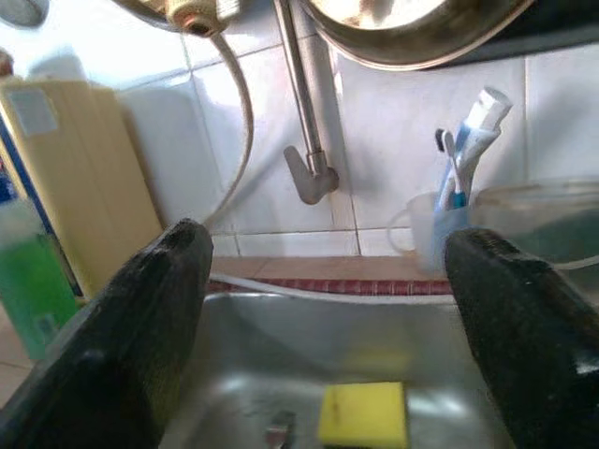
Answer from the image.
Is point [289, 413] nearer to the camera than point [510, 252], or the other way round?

point [510, 252]

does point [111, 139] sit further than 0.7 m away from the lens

no

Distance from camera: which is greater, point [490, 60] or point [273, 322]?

point [273, 322]

